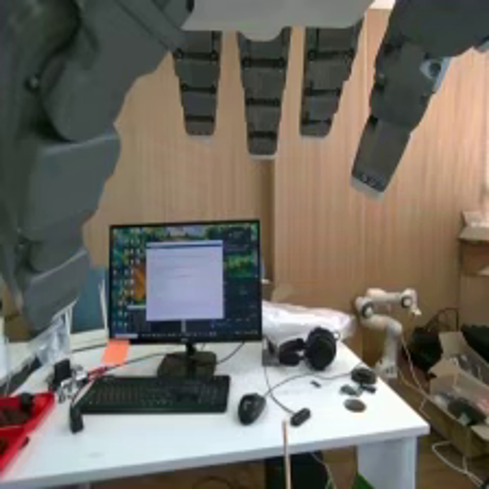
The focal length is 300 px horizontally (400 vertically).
The monitor at pixel <195, 282> is at a depth of 106.5 cm.
The real-world length of the monitor at pixel <195, 282> comes to approximately 53.2 cm.
